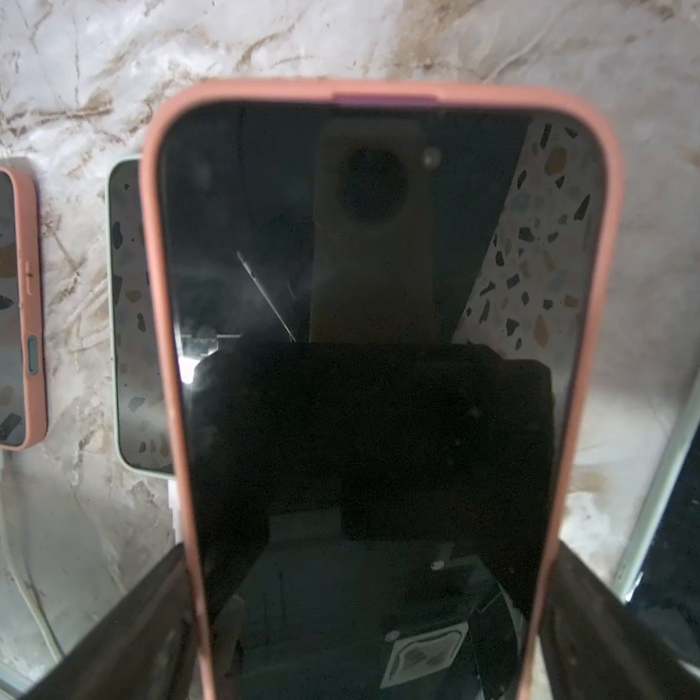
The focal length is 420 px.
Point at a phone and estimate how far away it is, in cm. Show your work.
Pixel: (376, 341)
Opposite edges: (162, 389), (585, 389)
Apparent size = 585 - 162 = 423 px
True size ≈ 7.7 cm
Depth = focal length * true size / apparent size = 420 * 7.7 / 423 = 7.6 cm
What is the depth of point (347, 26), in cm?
17.9
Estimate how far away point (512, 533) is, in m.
0.083
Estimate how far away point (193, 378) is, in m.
0.076
